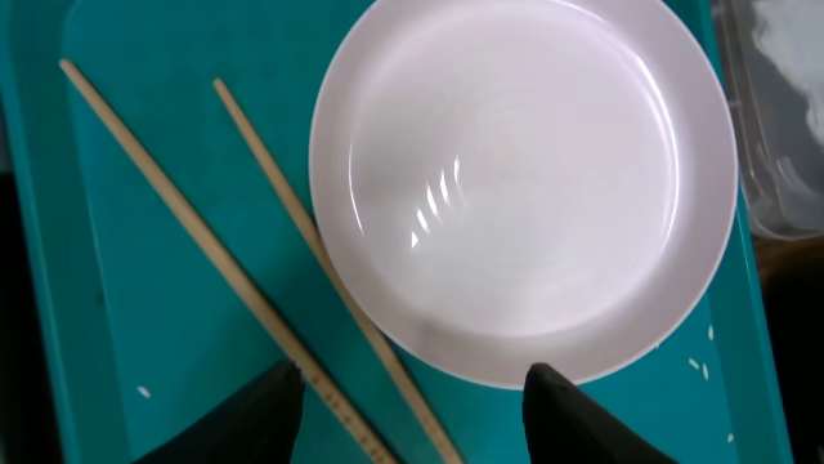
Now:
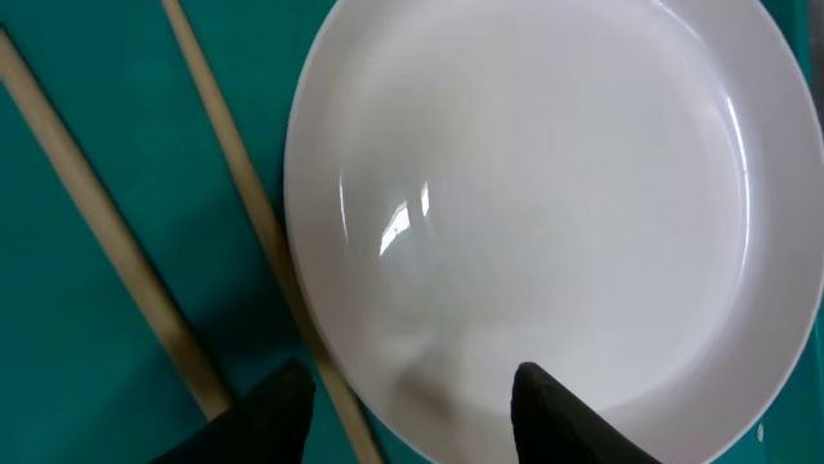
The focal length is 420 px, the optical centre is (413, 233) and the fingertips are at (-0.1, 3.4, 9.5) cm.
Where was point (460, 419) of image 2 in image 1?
[466, 342]
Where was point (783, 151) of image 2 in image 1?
[694, 110]
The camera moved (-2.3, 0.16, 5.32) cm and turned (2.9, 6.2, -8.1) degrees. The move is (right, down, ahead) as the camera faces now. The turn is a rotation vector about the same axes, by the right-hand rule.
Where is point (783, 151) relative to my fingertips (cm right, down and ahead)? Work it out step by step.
Same point in image 1: (694, 110)
Lens distortion: small
Corrected for the turn = (694, 110) rotated by (-2.9, -6.2, 8.1) degrees = (642, 174)
Disparity in x = 642 - 783 = -141 px
Pixels from centre = 642 - 413 = 229 px
Depth = (focal length × move right - pixels from centre × move ahead) / disparity = (420 × (-2.3) - 229 × 5.32) / (-141) = (-966 - 1218.28) / (-141) = -2184.28 / (-141) = 15.5 cm
Right of the camera ≈ 13.8 cm
Down from the camera ≈ -3.1 cm
From the fingertips = (right, down, depth) - fingertips = (13.8, -3.1, 15.5) - (-0.1, 3.4, 9.5) = (13.9, -6.5, 6.0) cm
Would the fingertips close on that exact spot? no
